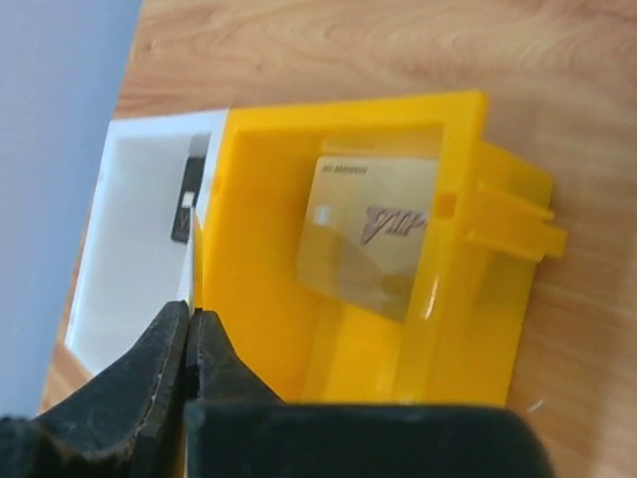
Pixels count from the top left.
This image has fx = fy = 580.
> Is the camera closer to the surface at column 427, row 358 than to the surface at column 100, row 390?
No
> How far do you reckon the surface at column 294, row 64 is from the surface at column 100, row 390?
Around 299 mm.
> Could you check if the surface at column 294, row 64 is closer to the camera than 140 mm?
No
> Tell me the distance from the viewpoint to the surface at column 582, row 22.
Approximately 245 mm.
